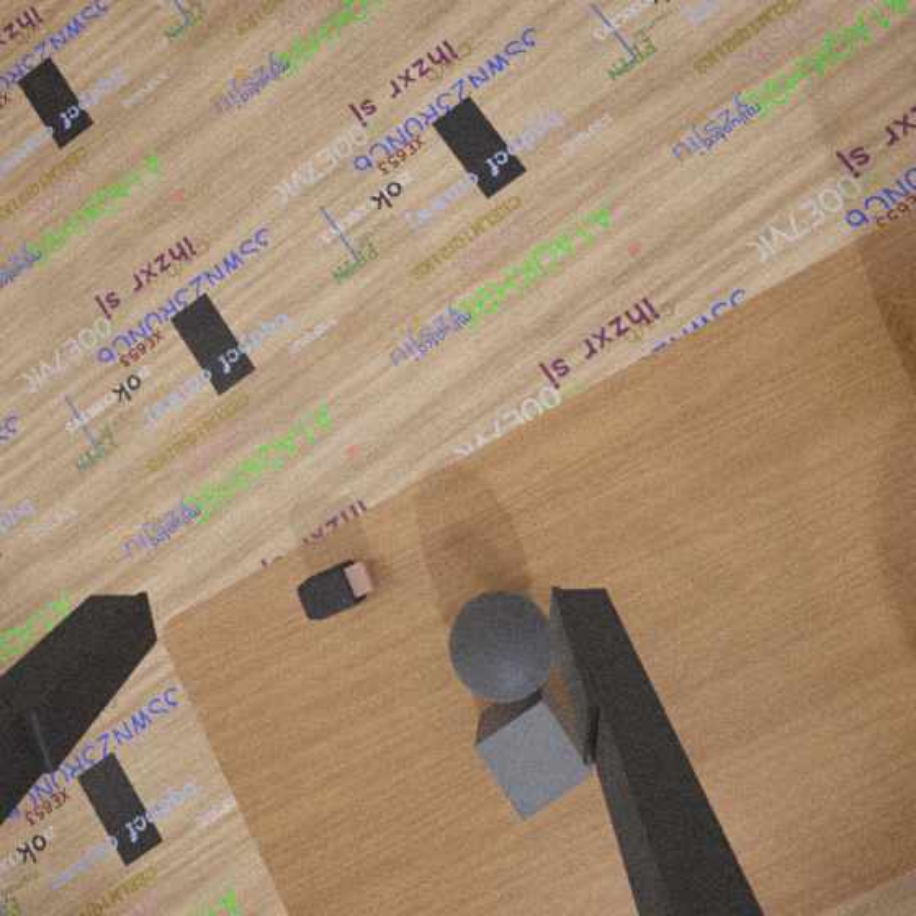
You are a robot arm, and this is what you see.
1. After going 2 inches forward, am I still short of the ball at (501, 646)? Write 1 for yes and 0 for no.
1
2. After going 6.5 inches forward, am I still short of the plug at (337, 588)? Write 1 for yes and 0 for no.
0
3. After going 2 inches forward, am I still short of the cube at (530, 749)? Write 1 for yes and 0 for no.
1
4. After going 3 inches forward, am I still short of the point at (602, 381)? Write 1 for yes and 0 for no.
1
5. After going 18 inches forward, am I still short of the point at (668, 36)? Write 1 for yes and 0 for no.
0
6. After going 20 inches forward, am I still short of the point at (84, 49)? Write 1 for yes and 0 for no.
0
